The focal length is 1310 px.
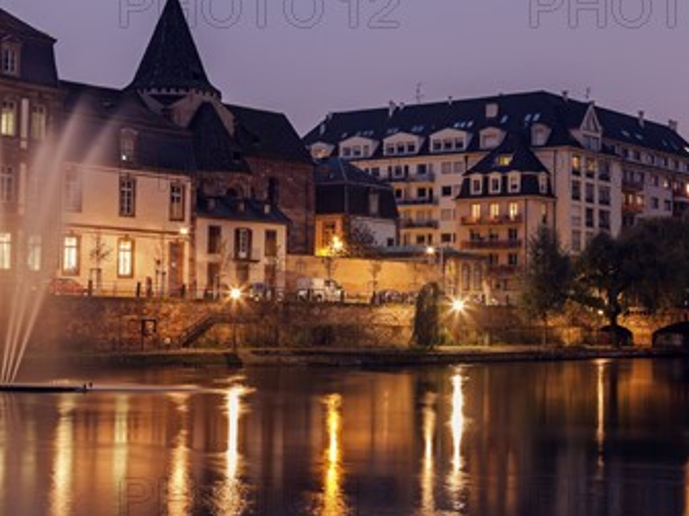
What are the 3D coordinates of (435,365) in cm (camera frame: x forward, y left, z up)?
(7629, -531, -626)

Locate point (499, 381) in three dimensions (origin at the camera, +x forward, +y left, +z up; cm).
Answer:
(6319, -745, -597)

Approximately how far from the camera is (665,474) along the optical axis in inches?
1214

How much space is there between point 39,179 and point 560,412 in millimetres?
37739

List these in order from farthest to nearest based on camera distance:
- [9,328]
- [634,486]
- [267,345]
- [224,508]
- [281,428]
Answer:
[267,345], [9,328], [281,428], [634,486], [224,508]

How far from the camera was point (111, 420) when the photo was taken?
3826 cm

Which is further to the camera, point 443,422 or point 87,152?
point 87,152

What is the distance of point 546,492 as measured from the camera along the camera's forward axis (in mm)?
27163

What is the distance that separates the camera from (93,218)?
7695cm

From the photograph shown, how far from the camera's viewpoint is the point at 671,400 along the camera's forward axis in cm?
5512

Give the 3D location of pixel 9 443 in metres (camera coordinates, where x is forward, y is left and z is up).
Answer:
(32.38, 8.32, -4.61)

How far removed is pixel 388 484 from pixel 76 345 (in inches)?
1667

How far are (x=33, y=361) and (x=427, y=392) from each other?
2029 cm

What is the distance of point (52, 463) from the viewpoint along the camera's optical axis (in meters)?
28.9

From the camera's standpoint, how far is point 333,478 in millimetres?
28375

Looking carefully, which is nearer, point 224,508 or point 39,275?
point 224,508

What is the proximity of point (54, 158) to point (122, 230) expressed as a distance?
6656 millimetres

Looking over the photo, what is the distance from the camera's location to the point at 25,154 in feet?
238

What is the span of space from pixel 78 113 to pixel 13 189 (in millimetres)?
8458

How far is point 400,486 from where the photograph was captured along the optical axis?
27449 millimetres

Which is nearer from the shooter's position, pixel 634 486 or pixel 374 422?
pixel 634 486

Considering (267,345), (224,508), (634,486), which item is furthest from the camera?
(267,345)

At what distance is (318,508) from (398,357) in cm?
5196
